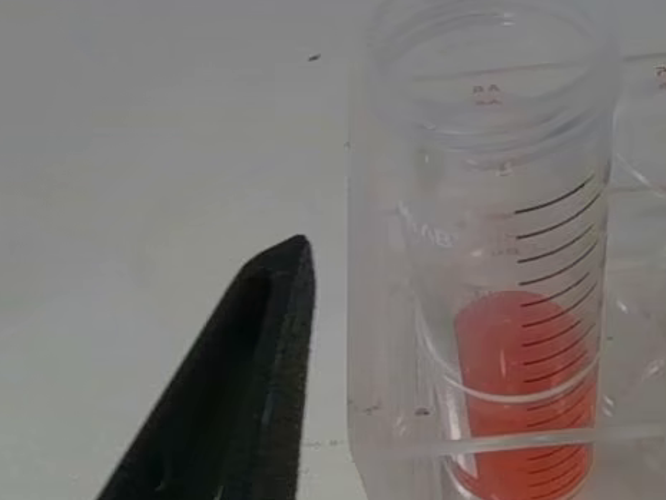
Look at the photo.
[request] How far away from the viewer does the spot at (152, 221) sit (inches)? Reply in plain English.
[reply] Looking through the camera, the spot at (152, 221) is about 10.9in away.
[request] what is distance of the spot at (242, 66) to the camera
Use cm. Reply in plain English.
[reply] The spot at (242, 66) lies at roughly 31.3cm from the camera.
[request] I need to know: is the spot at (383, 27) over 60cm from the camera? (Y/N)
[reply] N
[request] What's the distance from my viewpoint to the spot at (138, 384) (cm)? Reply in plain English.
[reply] From the viewpoint of this photo, the spot at (138, 384) is 24.1cm away.
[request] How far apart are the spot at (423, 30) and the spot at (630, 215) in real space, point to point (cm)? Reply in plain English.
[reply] In the real scene, the spot at (423, 30) and the spot at (630, 215) are separated by 9.9cm, point to point.
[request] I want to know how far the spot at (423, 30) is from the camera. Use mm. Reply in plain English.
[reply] Seen from the camera, the spot at (423, 30) lies at a depth of 303mm.
